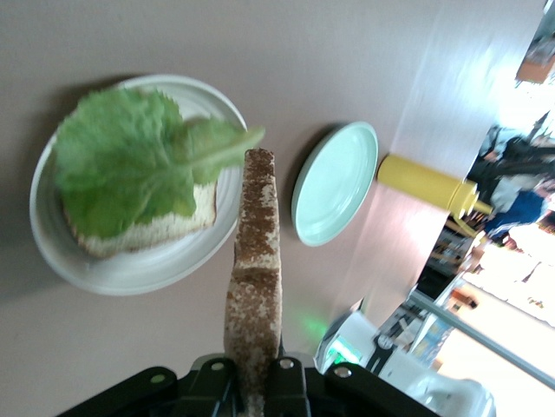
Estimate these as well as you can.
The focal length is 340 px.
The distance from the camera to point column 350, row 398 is 9.9 centimeters.
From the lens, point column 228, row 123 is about 31.6 centimeters away.
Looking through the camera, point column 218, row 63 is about 30.5 centimeters away.
